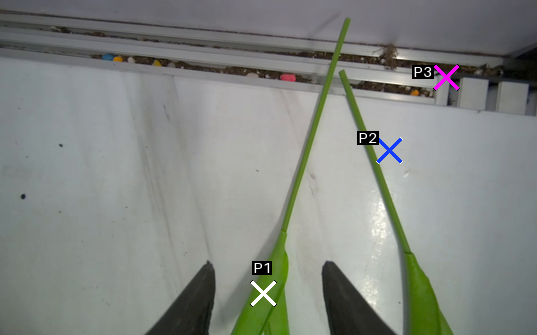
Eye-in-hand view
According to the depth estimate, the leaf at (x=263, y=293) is 14.8 centimeters from the camera.
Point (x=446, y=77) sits 16.8 centimeters from the camera.
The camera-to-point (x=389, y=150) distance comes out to 15.5 centimeters.
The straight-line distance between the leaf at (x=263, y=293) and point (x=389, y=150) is 14.4 centimeters.
